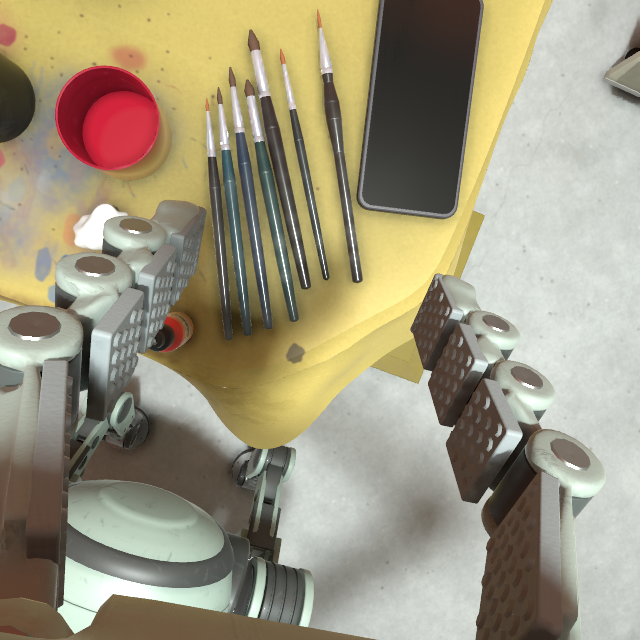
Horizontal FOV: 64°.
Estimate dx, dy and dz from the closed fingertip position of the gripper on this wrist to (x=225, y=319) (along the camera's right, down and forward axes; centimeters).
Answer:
(-6.8, 0.7, 22.6)

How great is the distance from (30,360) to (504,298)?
3.652 feet

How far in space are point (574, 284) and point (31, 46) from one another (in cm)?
107.3

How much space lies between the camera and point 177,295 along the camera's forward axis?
143mm

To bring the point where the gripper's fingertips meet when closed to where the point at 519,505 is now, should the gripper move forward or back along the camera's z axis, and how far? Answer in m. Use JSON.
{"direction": "back", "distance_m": 0.056}

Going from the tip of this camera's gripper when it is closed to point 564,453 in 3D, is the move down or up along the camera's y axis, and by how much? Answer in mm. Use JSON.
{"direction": "down", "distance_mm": 33}

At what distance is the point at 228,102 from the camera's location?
36.8cm

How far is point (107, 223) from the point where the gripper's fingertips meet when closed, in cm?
5.8

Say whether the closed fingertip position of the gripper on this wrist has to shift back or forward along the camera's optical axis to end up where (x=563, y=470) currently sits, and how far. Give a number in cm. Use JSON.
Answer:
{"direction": "back", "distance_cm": 5.6}

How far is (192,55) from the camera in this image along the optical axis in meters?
0.363

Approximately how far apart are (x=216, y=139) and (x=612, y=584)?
1.334m

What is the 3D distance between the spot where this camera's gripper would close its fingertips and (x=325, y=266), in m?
0.232

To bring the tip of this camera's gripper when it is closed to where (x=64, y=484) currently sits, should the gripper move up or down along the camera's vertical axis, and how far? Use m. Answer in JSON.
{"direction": "down", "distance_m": 0.030}

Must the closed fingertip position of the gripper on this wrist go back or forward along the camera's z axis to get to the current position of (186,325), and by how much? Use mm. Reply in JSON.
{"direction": "forward", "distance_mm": 206}

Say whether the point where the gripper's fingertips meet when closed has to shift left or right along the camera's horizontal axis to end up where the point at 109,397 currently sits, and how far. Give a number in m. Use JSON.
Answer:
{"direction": "left", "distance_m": 0.040}

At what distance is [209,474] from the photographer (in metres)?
1.086

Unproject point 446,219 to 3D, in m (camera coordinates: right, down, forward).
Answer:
(0.096, -0.076, 0.388)

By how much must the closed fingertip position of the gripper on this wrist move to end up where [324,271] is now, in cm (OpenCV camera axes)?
(0.5, -2.9, 23.0)

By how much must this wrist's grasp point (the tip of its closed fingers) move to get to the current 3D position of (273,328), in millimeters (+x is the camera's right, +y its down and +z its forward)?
(-33, 14, 236)

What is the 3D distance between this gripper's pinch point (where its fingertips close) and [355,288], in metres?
0.240
